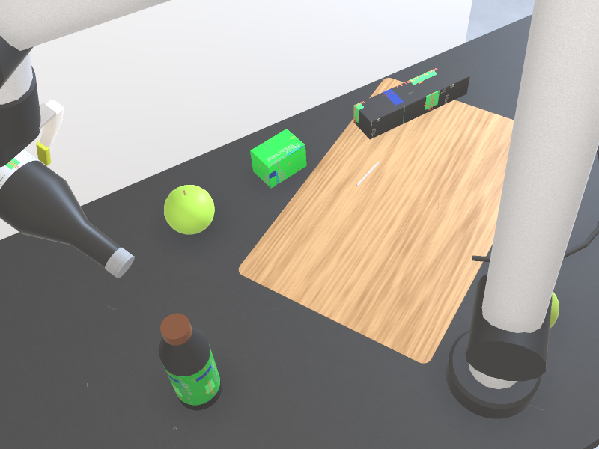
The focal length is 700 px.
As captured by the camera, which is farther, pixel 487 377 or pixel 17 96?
pixel 487 377

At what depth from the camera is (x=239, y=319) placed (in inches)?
34.65

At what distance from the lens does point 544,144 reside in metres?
0.478

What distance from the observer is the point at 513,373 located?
27.82 inches

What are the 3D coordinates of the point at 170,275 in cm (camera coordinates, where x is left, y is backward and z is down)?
(17.1, -92.7, 6.7)

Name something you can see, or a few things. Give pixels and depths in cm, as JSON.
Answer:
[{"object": "bottle", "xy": [189, 363], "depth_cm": 72.5}, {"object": "box", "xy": [278, 158], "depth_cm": 98.3}]

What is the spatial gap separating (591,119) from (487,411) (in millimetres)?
416

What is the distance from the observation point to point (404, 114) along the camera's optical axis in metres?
1.060

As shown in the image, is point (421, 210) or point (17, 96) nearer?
point (17, 96)

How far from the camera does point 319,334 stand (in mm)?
862

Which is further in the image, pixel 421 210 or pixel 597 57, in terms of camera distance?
pixel 421 210

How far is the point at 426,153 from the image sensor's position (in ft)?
3.397

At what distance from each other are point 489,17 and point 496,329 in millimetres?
2001

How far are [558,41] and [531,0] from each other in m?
2.282

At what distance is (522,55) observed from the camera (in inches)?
45.59

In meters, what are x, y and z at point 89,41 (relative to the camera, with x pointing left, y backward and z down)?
(0.361, -1.204, -0.315)

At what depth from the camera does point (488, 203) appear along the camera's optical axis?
97.3cm

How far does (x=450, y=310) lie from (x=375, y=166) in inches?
10.07
